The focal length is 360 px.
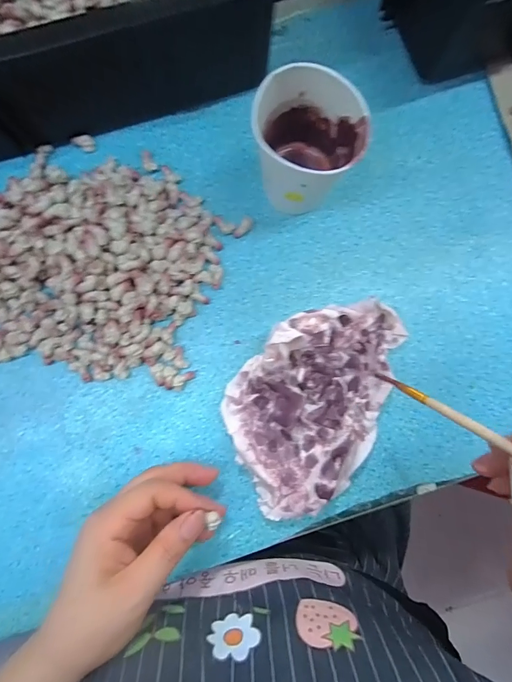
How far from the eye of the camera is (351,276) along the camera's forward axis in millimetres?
305

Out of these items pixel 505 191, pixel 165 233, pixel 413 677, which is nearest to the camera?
pixel 413 677

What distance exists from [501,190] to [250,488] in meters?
0.332

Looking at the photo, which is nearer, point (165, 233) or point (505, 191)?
point (165, 233)

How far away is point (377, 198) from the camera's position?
30.9cm

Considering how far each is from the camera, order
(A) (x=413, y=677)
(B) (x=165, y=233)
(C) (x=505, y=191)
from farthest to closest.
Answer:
(C) (x=505, y=191), (B) (x=165, y=233), (A) (x=413, y=677)

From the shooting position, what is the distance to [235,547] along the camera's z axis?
0.290 metres

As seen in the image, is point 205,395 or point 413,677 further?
point 205,395

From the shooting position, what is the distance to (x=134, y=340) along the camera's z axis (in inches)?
11.16

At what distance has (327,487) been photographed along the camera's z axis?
10.21 inches

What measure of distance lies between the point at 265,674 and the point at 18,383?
0.893ft

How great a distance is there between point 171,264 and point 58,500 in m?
0.210

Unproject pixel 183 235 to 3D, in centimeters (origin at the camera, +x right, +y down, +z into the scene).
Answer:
(-5.7, -8.3, 28.3)

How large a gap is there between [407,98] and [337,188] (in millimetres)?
101

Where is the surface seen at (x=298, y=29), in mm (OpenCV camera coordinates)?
(36, -266, 311)

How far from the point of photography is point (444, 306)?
305 mm

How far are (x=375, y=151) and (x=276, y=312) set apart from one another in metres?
0.164

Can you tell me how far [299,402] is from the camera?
28.1 centimetres

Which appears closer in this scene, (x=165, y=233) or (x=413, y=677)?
(x=413, y=677)

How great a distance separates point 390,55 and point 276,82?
158 mm

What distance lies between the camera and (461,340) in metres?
0.304

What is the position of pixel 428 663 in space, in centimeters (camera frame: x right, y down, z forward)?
(10.4, 19.5, 21.4)

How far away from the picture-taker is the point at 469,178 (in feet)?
1.019
